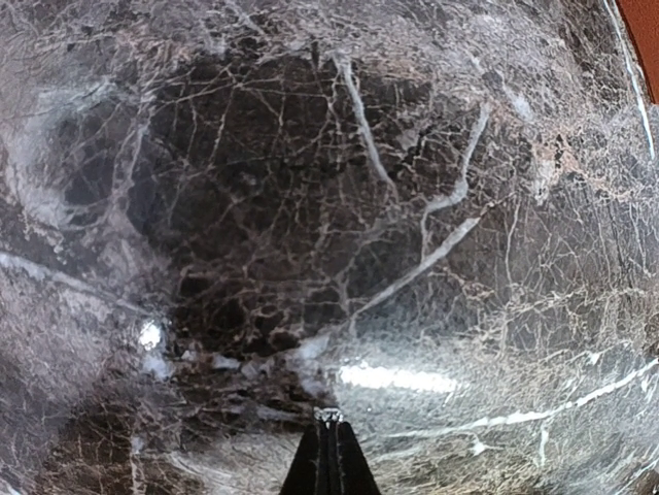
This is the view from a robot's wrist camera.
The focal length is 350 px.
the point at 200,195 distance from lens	0.08 m
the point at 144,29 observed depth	0.07 m
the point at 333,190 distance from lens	0.09 m
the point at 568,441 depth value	0.14 m
